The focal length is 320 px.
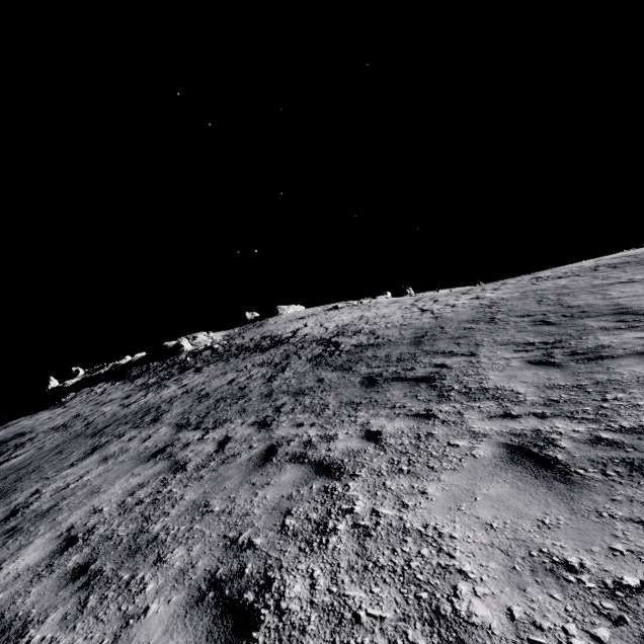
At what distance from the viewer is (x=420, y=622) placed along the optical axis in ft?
6.34

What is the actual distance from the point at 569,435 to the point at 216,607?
155 inches

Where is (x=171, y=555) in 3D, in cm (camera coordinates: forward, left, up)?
(351, 163, -253)

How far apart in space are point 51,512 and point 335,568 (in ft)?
22.8

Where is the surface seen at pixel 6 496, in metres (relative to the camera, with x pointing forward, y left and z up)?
(8.54, 8.30, -4.61)

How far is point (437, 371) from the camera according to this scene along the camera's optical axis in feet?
26.8

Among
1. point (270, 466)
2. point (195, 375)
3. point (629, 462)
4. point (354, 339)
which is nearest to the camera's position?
point (629, 462)

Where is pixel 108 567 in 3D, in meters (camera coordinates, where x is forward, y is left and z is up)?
(3.70, 2.43, -2.81)

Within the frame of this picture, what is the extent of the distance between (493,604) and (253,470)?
13.2 ft

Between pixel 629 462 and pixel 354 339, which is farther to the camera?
pixel 354 339

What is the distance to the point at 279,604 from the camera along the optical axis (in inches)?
92.6

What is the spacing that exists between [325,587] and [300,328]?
32.1 meters

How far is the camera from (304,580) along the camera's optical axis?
8.22 ft

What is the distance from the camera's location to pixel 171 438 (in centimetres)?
935

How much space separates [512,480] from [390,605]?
1.75 metres

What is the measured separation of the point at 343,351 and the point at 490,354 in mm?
7145

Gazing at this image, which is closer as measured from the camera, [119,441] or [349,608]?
[349,608]

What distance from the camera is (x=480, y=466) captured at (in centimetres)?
352

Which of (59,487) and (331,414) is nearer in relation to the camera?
(331,414)

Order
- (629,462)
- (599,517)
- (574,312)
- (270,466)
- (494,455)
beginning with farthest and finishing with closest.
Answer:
(574,312) → (270,466) → (494,455) → (629,462) → (599,517)

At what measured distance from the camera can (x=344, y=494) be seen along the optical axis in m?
3.65

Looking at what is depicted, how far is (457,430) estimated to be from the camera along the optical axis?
4644mm

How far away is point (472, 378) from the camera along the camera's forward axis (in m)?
6.91
